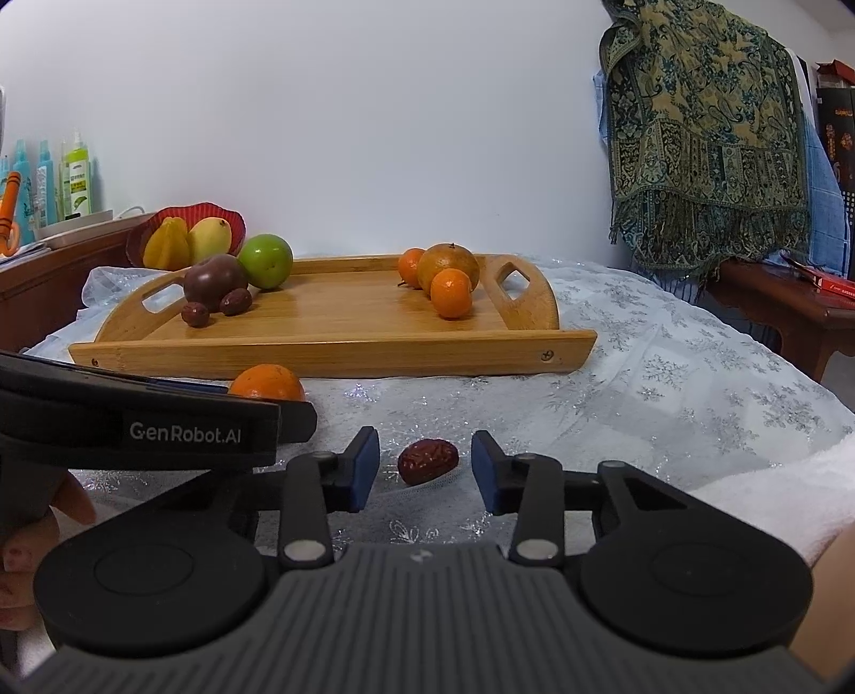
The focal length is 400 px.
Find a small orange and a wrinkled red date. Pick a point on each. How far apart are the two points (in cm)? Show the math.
Small orange: pixel (449, 288), depth ~ 28.7 cm
Wrinkled red date: pixel (426, 458), depth ~ 15.6 cm
Offset in the image plane ~ 8.8 cm
Depth offset = 28.7 - 15.6 = 13.1 cm
Distance = sqrt(offset in the image plane**2 + depth offset**2) = sqrt(8.8**2 + 13.1**2) = 15.8 cm
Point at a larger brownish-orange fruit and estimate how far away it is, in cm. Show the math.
Pixel: (443, 256)
Opposite edges: (417, 272), (477, 264)
Span in the image = sqrt((477 - 417)**2 + (272 - 264)**2) = 61 px
Physical span ~ 5.1 cm
Depth = focal length * physical span / span in the image = 400 * 5.1 / 61 = 33.4 cm
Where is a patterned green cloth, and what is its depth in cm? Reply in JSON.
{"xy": [701, 95], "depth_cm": 53.4}
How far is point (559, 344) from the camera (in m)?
0.224
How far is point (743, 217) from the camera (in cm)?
58.3
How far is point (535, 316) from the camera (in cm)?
25.8
